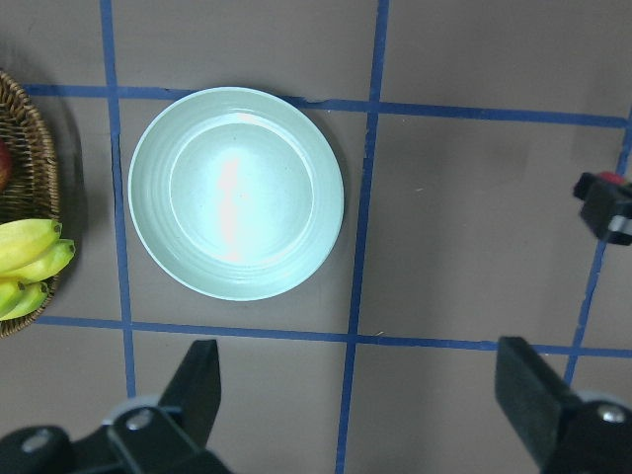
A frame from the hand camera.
Prompt: What is the distance between the camera and the surface at (604, 347)? Roughly is fine. Say it as you would aloud.
Response: Forty-nine centimetres

Prompt: I need the actual distance from the surface at (158, 191) to the surface at (604, 347), not the on-screen one. Roughly is fine. Say it as you would aloud.
Response: Forty-eight centimetres

Prompt: Distance of the surface at (108, 160) from camera < 35 centimetres? True or false?
Response: False

Prompt: Is the camera more than 60 centimetres away from the surface at (586, 137)? True or false?
Response: False

